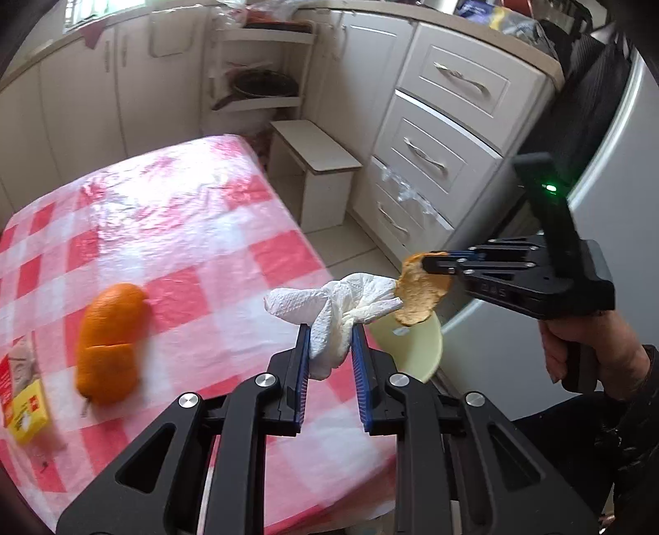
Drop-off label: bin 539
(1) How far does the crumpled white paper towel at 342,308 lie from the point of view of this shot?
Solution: 12.9cm
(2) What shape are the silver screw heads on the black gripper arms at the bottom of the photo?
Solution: Round
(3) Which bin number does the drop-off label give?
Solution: Bin 539
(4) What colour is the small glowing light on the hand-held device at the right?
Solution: Green
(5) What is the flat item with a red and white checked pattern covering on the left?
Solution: It is a table covered with a checked tablecloth.
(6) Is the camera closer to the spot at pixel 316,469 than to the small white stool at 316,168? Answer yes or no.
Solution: Yes
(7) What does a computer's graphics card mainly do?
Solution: It produces the images that are shown on the screen.
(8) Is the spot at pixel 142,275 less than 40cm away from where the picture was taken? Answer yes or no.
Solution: Yes
